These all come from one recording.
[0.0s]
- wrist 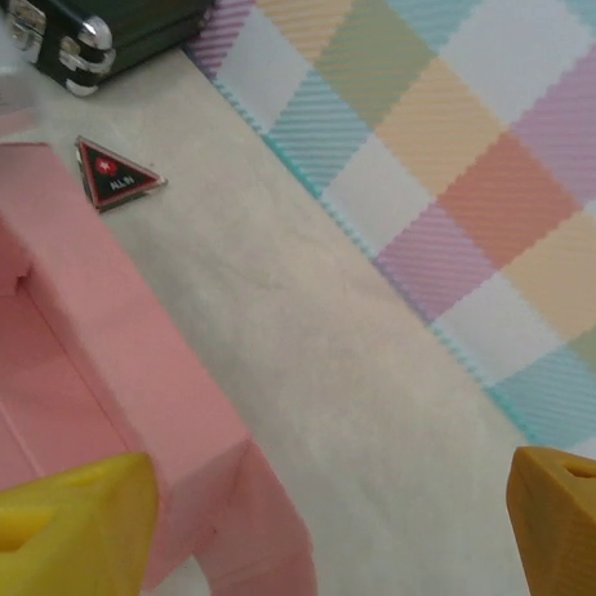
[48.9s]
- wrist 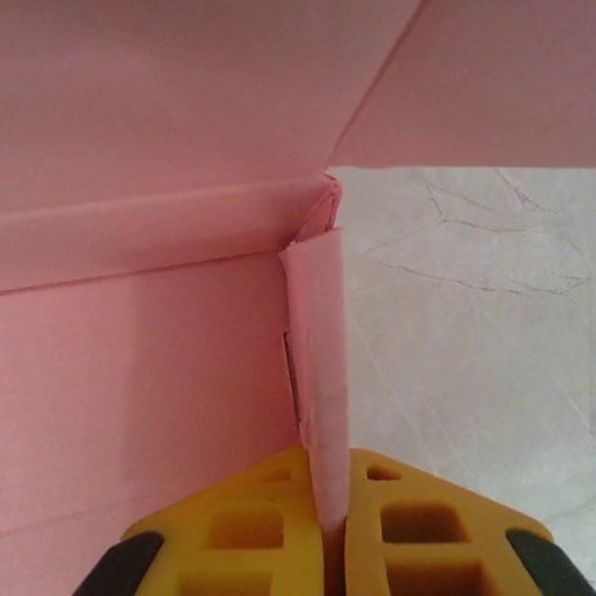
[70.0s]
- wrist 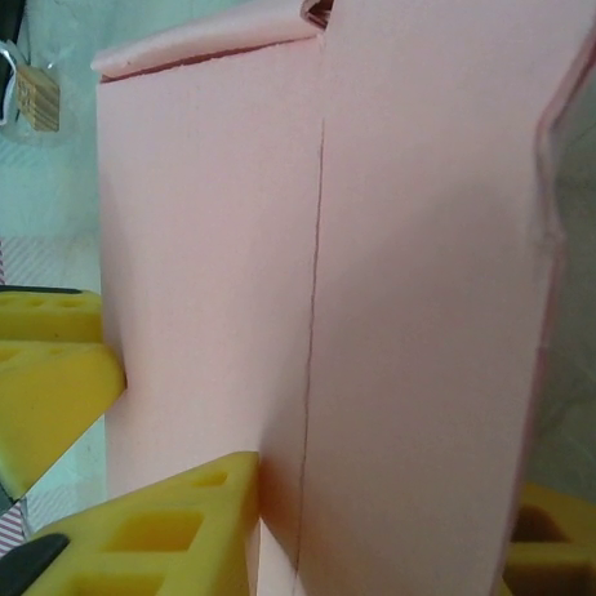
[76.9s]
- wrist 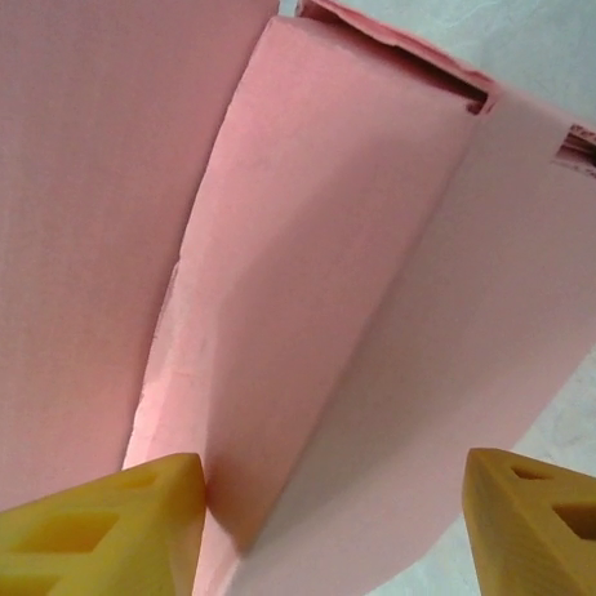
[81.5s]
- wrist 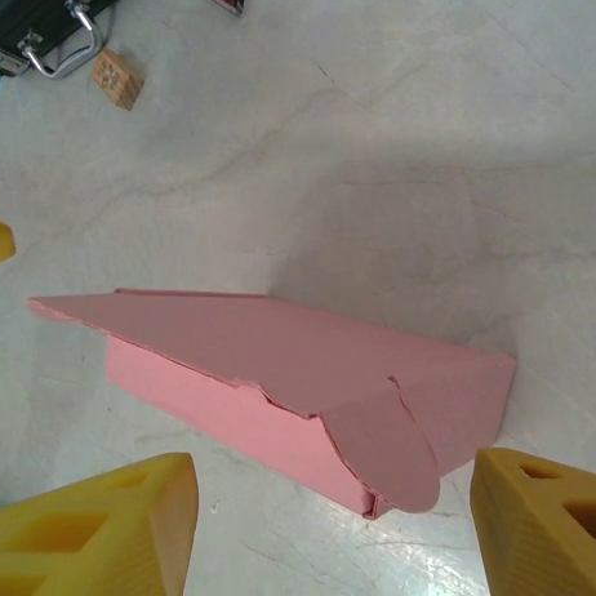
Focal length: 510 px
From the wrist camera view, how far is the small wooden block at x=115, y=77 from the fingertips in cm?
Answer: 43.2 centimeters
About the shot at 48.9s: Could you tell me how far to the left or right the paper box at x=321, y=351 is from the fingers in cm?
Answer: 0.2 centimeters left
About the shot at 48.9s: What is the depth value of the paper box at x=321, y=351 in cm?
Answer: 7.2 centimeters
